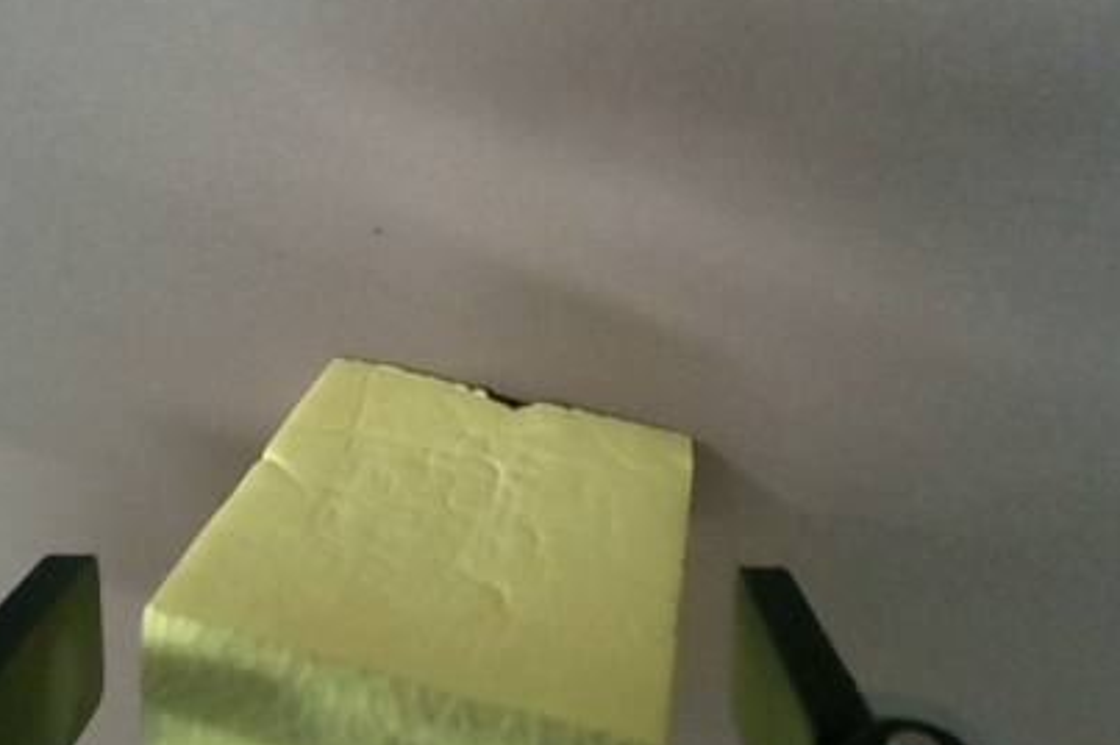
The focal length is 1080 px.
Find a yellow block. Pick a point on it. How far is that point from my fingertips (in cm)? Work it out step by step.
Where the fingertips would meet: at (419, 622), depth ≈ 16.4 cm
Yellow block: at (412, 635), depth ≈ 12.2 cm
Forward = object depth - fingertip depth = 12.2 - 16.4 = -4.2 cm
Right of the fingertips ≈ 0.2 cm
Down from the fingertips ≈ -1.4 cm
Straight-line distance = √(forward² + right² + down²) = √((-4.2)² + 0.2² + (-1.4)²) = 4.4 cm
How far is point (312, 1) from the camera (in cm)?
15.6
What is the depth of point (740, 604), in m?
0.143
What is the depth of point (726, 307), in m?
0.159
